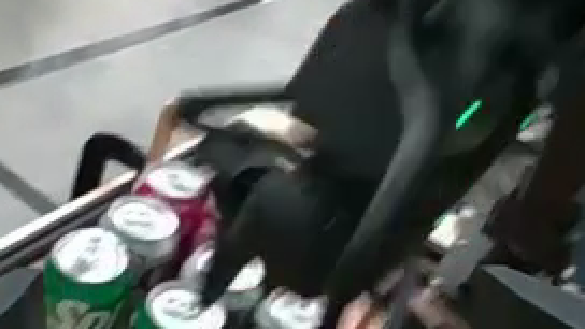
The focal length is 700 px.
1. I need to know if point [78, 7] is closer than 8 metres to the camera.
yes
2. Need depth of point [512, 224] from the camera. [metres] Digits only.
0.743
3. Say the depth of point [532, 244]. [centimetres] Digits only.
73.4
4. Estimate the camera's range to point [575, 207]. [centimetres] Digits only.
67.3
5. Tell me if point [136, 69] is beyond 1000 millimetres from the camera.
yes
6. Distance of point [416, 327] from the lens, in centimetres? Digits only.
33.5
